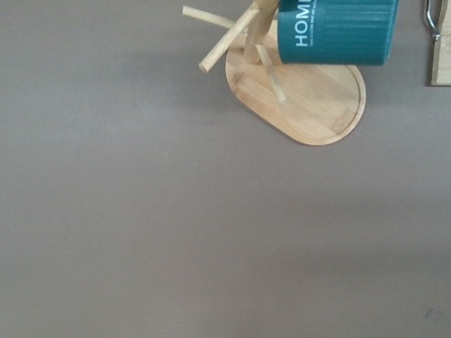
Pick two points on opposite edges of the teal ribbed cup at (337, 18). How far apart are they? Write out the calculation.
True size ≈ 9.9 cm
Edges: (277, 18), (395, 18)
Size in the image = 395 - 277 = 118 px
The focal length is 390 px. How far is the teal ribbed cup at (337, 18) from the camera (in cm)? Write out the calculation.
Depth = focal length × true size / size in the image = 390 × 9.9 / 118 = 32.7 cm
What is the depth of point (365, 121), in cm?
59.1
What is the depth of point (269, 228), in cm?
62.3
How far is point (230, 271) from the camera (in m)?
0.638
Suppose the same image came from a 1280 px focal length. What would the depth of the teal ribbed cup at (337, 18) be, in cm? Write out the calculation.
Depth = focal length × true size / size in the image = 1280 × 9.9 / 118 = 107.4 cm
